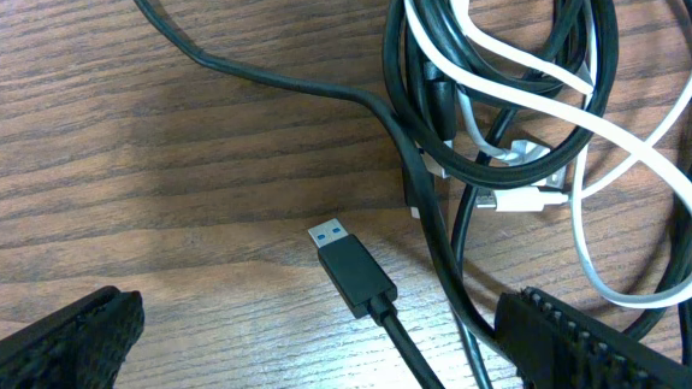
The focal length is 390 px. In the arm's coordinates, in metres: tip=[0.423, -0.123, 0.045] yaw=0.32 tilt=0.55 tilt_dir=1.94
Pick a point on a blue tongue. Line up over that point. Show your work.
Blue tongue: at (321, 236)
Going straight down, the gripper lands at: (323, 275)
Error right in the image ≈ 0.000 m
Error up in the image ≈ 0.016 m
Image right, in the arm's axes = (cos(yaw), sin(yaw)) = (cos(0.32), sin(0.32)) = (0.949, 0.315)
Image up, in the arm's axes = (-sin(yaw), cos(yaw)) = (-0.315, 0.949)
Move = error right · image right + error up · image up = 0.000 · (0.949, 0.315) + 0.016 · (-0.315, 0.949) = (-0.005, 0.015) m
Target = tip + move = (0.423, -0.123) + (-0.005, 0.015) = (0.418, -0.108) m
Distance to move = √((-0.005)² + 0.015²) = 0.016 m
Lined up before the move (within 0.02 m)? 0.016 < 0.02, so yes
